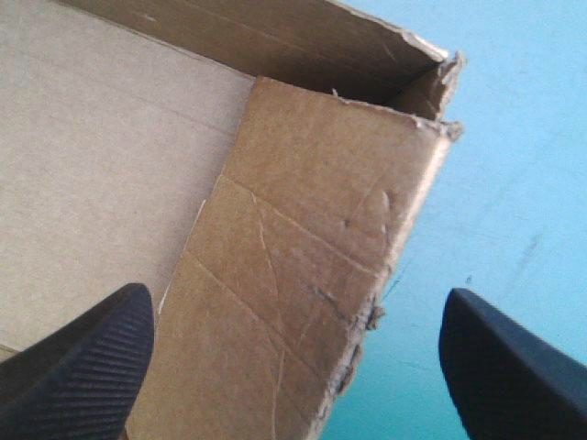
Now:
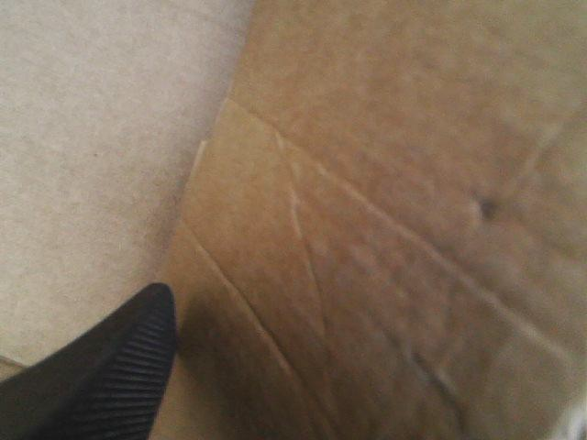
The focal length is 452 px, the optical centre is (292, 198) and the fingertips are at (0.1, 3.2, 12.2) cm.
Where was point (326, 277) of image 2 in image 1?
[278, 266]
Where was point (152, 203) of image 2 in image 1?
[171, 245]
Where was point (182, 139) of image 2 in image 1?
[194, 202]
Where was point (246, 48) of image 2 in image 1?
[235, 146]
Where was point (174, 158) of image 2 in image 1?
[188, 214]
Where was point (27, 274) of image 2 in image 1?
[77, 297]
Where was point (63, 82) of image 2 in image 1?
[117, 165]
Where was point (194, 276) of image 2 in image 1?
[195, 282]
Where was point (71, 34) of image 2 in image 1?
[125, 135]
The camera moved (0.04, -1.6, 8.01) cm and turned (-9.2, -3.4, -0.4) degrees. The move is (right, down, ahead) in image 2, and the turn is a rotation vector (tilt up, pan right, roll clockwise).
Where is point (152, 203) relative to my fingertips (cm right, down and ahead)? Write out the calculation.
Same point in image 1: (171, 245)
Lens distortion: small
Corrected for the turn = (171, 245) rotated by (9.2, 3.4, 0.4) degrees = (200, 171)
Parallax in x = 200 - 152 = 48 px
Pixels from centre = 200 - 292 = -92 px
Depth = (focal length * move right - pixels from centre * move ahead) / parallax = (452 * 0.04 - (-92) * 8.01) / 48 = (18.08 - (-736.92)) / 48 = 755 / 48 = 15.7 cm
Right of the camera = (x - centre x) * depth / focal length = (152 - 292) * 15.7 / 452 = -4.9 cm
Down from the camera = (y - centre y) * depth / focal length = (203 - 198) * 15.7 / 452 = 0.2 cm
Offset = (right, down, depth) - fingertips = (-4.9, 0.2, 15.7) - (0.1, 3.2, 12.2) = (-5.0, -3.0, 3.5) cm
Between the fingers? no
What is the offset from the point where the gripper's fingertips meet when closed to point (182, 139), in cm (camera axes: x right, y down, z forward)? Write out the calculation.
Same point in image 1: (194, 202)
Lens distortion: small
Corrected for the turn = (194, 202) rotated by (9.2, 3.4, 0.4) degrees = (221, 129)
Parallax in x = 221 - 182 = 39 px
Pixels from centre = 221 - 292 = -71 px
Depth = (focal length * move right - pixels from centre * move ahead) / parallax = (452 * 0.04 - (-71) * 8.01) / 39 = (18.08 - (-568.71)) / 39 = 586.79 / 39 = 15.0 cm
Right of the camera = (x - centre x) * depth / focal length = (182 - 292) * 15.0 / 452 = -3.7 cm
Down from the camera = (y - centre y) * depth / focal length = (139 - 198) * 15.0 / 452 = -2.0 cm
Offset = (right, down, depth) - fingertips = (-3.7, -2.0, 15.0) - (0.1, 3.2, 12.2) = (-3.8, -5.2, 2.8) cm
Between the fingers? no
